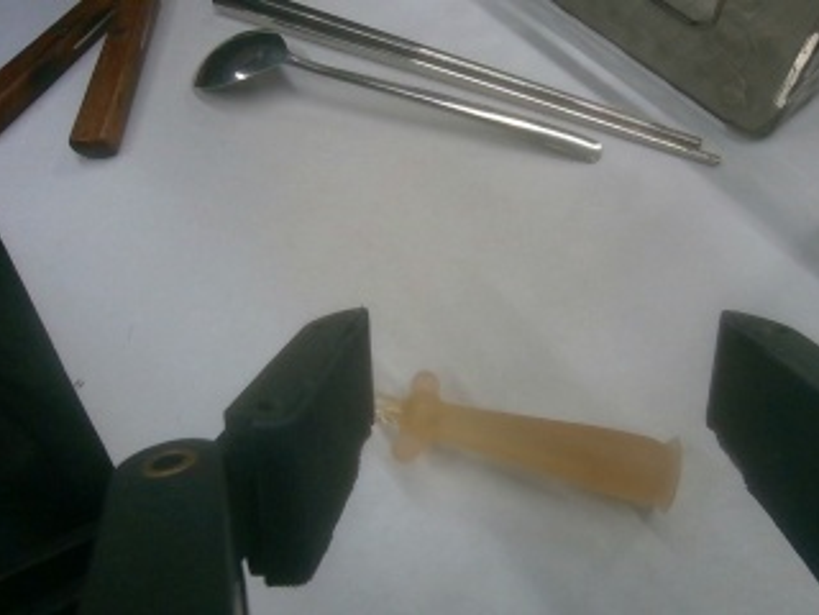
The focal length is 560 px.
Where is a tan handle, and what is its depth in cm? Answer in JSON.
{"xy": [612, 462], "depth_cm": 15.2}
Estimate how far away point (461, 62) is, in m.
0.240
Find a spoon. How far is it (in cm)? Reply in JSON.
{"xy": [252, 55], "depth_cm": 23.4}
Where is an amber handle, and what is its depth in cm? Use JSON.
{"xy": [21, 80], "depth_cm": 23.6}
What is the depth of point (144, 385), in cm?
18.2
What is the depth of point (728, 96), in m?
0.208
